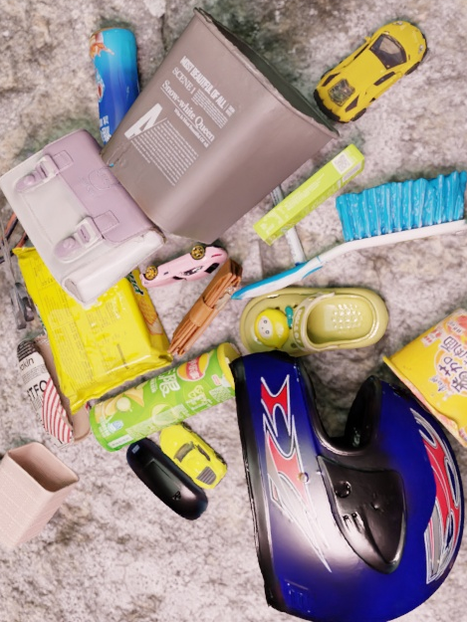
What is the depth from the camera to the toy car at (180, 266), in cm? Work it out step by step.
Edge pixels: (145, 286), (224, 248)
Physical span parallel to the image plane ≈ 11.7 cm
Apparent span = √((224 − 145)² + (286 − 248)²) = 88 px
Focal length ≈ 910 px
Depth = focal length × physical span ÷ apparent span = 910 × 11.7 ÷ 88 = 121.0 cm
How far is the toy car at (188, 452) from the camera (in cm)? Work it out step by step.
Edge pixels: (163, 429), (219, 482)
Physical span parallel to the image plane ≈ 10.3 cm
Apparent span = √((219 − 163)² + (482 − 429)²) = 77 px
Depth = focal length × physical span ÷ apparent span = 910 × 10.3 ÷ 77 = 121.7 cm
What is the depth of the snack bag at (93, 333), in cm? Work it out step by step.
Edge pixels: (18, 247), (75, 412)
Physical span parallel to the image plane ≈ 23.7 cm
Apparent span = √((75 − 18)² + (412 − 247)²) = 175 px
Depth = focal length × physical span ÷ apparent span = 910 × 23.7 ÷ 175 = 123.2 cm
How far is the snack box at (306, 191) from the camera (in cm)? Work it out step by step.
Edge pixels: (259, 237), (362, 153)
Physical span parallel to the image plane ≈ 16.5 cm
Apparent span = √((362 − 259)² + (237 − 153)²) = 133 px
Depth = focal length × physical span ÷ apparent span = 910 × 16.5 ÷ 133 = 112.9 cm
